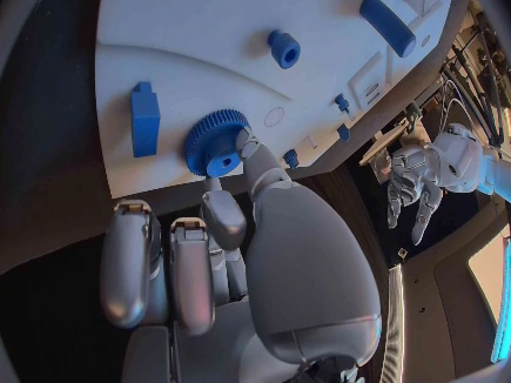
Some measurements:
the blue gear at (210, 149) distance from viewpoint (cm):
11.4
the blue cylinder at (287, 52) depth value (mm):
58
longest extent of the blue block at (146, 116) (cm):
3.0
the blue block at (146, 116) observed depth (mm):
52
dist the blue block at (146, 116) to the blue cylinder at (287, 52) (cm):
6.5
